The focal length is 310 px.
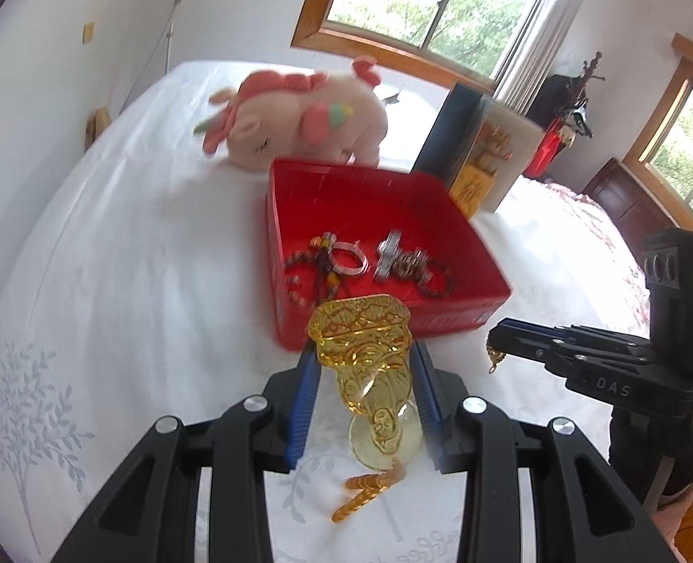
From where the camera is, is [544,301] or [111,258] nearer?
[111,258]

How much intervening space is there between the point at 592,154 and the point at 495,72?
1152 millimetres

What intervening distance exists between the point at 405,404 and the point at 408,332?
29 millimetres

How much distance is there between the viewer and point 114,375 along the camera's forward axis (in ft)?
0.66

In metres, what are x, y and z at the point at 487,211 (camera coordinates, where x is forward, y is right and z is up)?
(0.558, 0.286, 0.142)

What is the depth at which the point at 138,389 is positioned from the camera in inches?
8.05

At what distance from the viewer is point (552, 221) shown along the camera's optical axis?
1.52 metres

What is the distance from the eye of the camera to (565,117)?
1661mm

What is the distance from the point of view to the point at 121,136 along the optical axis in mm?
415

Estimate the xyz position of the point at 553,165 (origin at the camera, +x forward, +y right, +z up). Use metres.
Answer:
(2.148, 1.873, 1.057)

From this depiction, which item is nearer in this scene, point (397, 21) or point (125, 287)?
point (125, 287)

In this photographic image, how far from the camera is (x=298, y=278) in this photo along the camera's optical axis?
31.5 centimetres

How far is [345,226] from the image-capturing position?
1.319 ft

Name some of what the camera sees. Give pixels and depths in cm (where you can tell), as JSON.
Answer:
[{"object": "red box", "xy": [467, 313], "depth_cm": 30.0}, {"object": "yellow amber pendant", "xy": [364, 346], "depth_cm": 11.3}, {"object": "bead strand", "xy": [364, 492]}, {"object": "pink plush unicorn", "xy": [304, 118], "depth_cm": 37.3}, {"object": "white embroidered bedspread", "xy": [116, 271], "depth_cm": 26.3}]

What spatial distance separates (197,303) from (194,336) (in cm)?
3.6

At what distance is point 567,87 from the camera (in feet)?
4.97

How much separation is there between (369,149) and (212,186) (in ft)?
0.87

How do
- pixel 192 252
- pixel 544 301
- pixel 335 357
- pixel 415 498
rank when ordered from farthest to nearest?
pixel 544 301 > pixel 192 252 > pixel 415 498 > pixel 335 357
